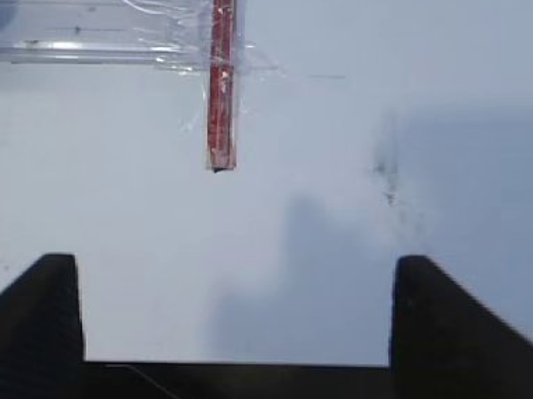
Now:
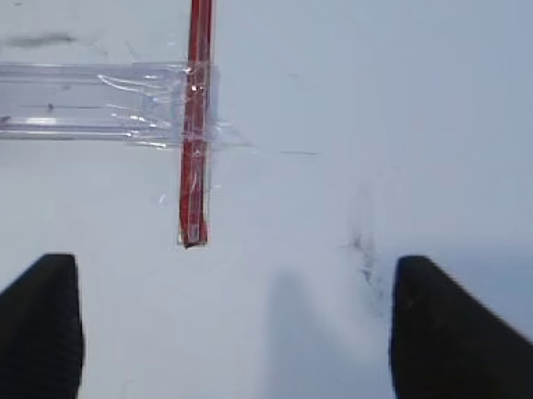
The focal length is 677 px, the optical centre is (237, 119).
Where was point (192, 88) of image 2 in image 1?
[219, 10]
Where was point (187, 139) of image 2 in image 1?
[214, 64]
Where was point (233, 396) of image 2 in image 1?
[259, 311]
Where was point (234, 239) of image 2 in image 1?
[261, 164]
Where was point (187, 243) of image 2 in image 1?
[215, 168]
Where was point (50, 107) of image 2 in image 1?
[77, 30]
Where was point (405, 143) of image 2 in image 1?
[435, 67]
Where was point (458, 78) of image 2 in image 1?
out of view
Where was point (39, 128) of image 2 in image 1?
[67, 52]
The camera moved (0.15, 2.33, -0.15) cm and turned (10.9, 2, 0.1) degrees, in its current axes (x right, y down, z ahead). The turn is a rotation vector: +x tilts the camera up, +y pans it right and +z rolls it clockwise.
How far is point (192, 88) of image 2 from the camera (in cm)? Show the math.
In image 1: (219, 10)
Lens distortion: small
Without the rotation = (219, 10) rotated by (-10.9, -2, -0.1) degrees = (196, 140)
Parallax in y = 140 - 88 = 52 px
Pixels from centre = 140 - 119 = 21 px
Depth = (focal length * move down - pixels from centre * move ahead) / parallax = (677 * 2.33 - 21 * (-0.15)) / 52 = (1577.41 - (-3.15)) / 52 = 1580.56 / 52 = 30.4 cm
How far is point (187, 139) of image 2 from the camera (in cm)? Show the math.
In image 1: (214, 64)
Lens distortion: small
Without the rotation = (214, 64) rotated by (-10.9, -2, -0.1) degrees = (190, 193)
Parallax in y = 193 - 139 = 54 px
Pixels from centre = 193 - 119 = 74 px
Depth = (focal length * move down - pixels from centre * move ahead) / parallax = (677 * 2.33 - 74 * (-0.15)) / 54 = (1577.41 - (-11.1)) / 54 = 1588.51 / 54 = 29.4 cm
